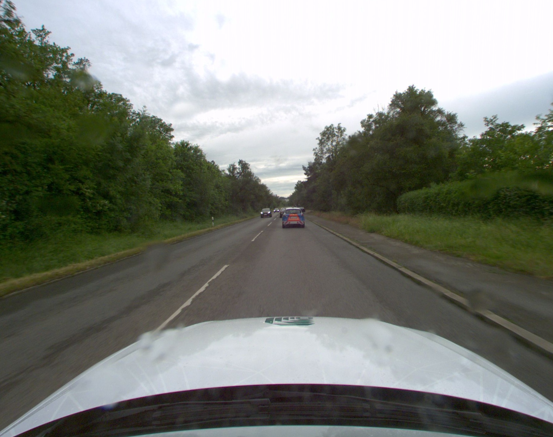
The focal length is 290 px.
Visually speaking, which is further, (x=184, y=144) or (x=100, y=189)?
(x=184, y=144)

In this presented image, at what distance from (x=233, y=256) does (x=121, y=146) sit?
39.0ft

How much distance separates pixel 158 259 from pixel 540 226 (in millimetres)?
12395

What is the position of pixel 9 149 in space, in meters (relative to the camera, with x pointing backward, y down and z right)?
(-11.04, -2.52, -9.85)

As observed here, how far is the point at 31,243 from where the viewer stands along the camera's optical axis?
11.9 meters

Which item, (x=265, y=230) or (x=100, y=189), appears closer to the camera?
(x=100, y=189)

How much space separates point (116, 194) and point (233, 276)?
1310 cm

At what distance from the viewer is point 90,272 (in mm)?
8845

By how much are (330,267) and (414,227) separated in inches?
274

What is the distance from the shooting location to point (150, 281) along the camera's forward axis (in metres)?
6.94

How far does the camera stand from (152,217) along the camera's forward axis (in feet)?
62.8

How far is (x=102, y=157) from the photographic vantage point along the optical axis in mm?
16160

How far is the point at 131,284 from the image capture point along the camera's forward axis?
6.76 meters

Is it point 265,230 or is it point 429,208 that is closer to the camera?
point 429,208

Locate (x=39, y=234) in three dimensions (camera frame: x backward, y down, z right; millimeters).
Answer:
(-12295, 601, -9627)

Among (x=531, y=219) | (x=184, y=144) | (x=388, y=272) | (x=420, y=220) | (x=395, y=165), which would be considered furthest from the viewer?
(x=184, y=144)

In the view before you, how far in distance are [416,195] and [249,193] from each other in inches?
2008

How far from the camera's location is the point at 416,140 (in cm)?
2270

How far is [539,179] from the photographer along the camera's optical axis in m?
9.20

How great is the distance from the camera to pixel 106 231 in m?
16.9

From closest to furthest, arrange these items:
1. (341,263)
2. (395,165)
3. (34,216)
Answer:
(341,263) → (34,216) → (395,165)

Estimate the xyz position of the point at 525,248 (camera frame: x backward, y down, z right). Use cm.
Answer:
(-786, 80, 679)

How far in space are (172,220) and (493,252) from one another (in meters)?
26.0
